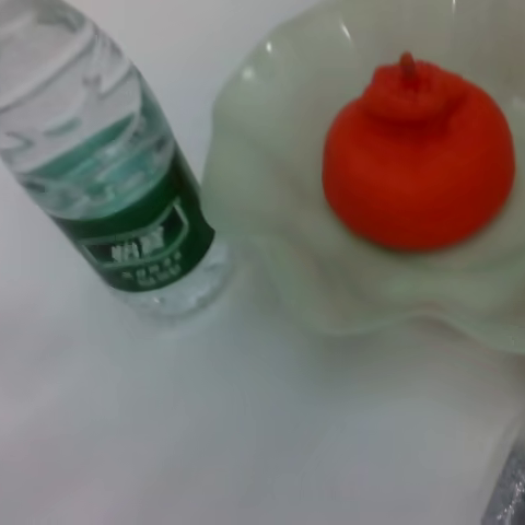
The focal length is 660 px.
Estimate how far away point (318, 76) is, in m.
0.345
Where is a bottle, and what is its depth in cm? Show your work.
Position in the image: (105, 164)
Opposite edges: (23, 188), (153, 95)
Span in the image = √((153 − 23)² + (188 − 95)²) = 160 px
Actual span ≈ 5.9 cm
Distance from the camera = focal length × actual span / span in the image = 660 × 5.9 / 160 = 24.3 cm
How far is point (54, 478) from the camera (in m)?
0.283
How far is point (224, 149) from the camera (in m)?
0.304
